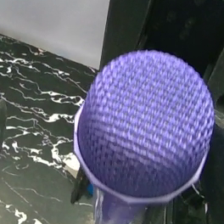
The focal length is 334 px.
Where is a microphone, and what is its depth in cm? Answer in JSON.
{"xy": [145, 120], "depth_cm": 9.6}
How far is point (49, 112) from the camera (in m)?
0.710
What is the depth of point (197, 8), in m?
0.165
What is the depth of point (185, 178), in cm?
10.3
